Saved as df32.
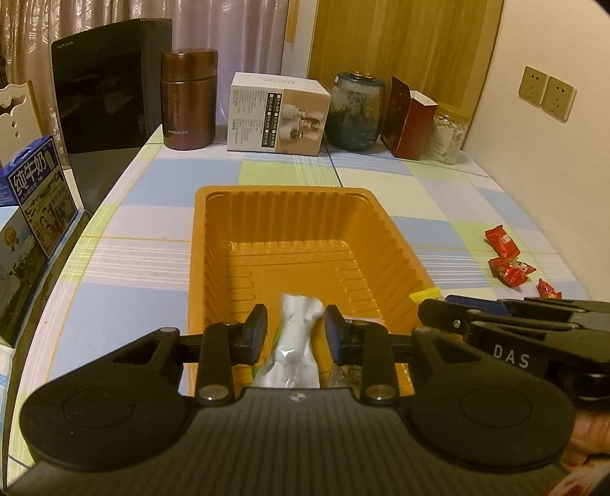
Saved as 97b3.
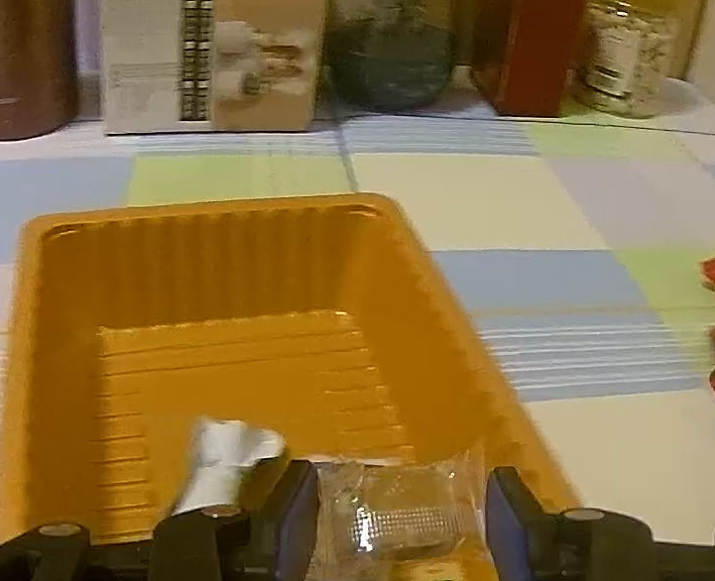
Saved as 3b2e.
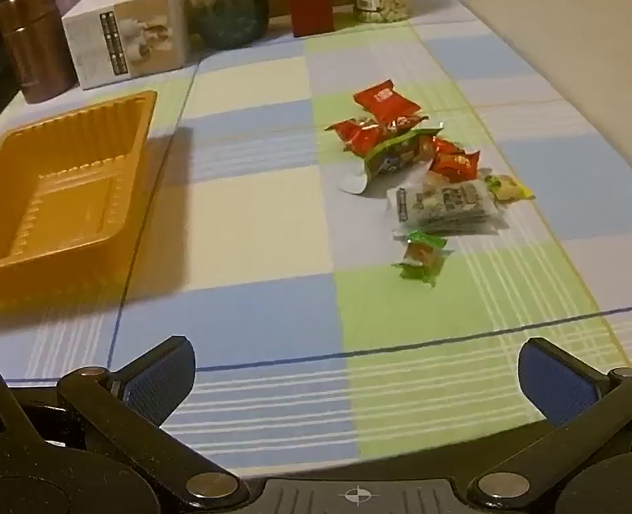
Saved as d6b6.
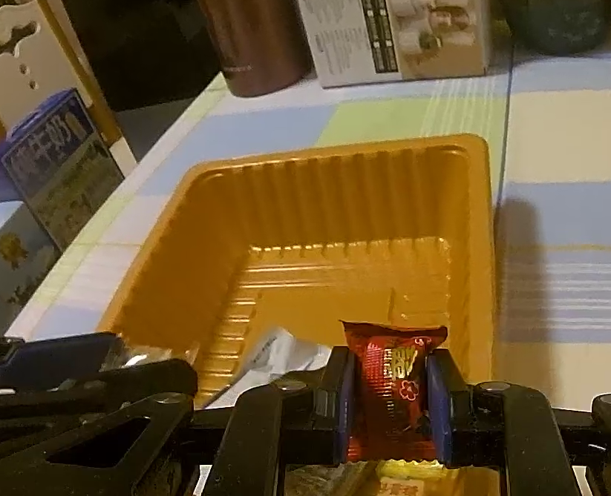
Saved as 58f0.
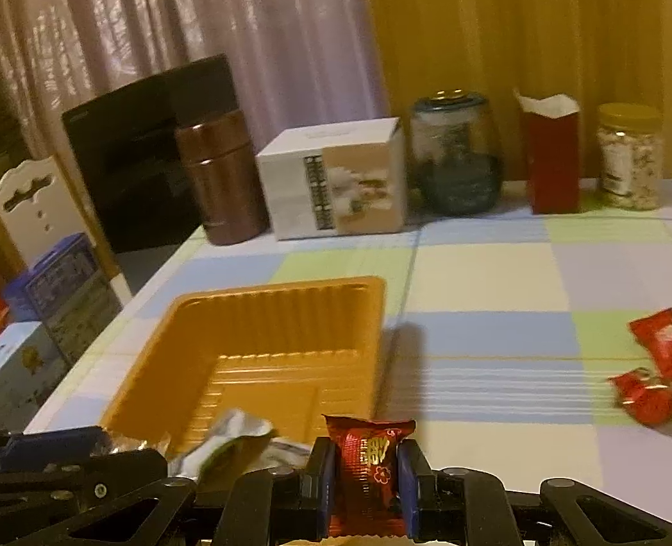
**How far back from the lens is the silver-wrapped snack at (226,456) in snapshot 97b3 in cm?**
32.3cm

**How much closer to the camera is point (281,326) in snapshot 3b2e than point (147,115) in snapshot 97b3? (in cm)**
25.4cm

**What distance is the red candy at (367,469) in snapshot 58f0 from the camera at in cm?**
12.4cm

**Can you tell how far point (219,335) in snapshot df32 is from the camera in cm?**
9.1cm

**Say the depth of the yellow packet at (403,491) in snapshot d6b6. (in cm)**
23.3cm

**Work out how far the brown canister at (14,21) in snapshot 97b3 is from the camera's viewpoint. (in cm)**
53.9cm

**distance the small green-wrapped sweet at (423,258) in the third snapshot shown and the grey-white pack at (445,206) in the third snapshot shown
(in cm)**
5.1cm

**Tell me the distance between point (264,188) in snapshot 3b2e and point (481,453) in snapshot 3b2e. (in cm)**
30.4cm

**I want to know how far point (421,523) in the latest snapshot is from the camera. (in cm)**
8.5cm

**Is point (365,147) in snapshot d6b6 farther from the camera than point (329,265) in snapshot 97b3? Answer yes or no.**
No

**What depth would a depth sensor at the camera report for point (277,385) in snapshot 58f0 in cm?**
42.7cm

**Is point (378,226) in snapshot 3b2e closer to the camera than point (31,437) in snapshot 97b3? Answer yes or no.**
No

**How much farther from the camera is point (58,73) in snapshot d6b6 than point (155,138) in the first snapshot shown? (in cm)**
84.9cm

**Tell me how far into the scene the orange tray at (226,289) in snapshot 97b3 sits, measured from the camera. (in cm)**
42.2cm

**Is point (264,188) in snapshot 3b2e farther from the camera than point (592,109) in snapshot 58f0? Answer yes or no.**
No

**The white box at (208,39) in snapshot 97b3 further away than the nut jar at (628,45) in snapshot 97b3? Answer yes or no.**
No

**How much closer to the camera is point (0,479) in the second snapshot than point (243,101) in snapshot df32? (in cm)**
21.1cm

